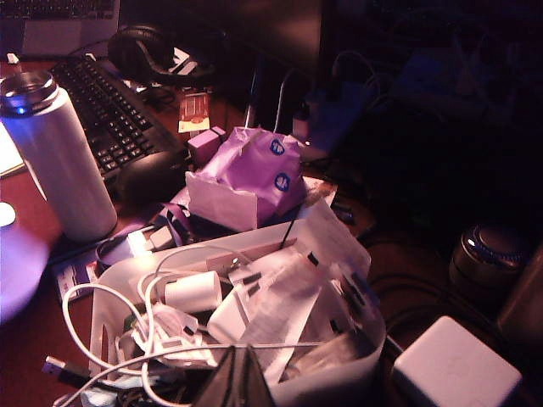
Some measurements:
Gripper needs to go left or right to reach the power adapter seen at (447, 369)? Right, no doubt.
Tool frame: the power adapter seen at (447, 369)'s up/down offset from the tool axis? 21.2 centimetres down in the wrist view.
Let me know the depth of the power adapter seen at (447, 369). 33.0 centimetres from the camera.
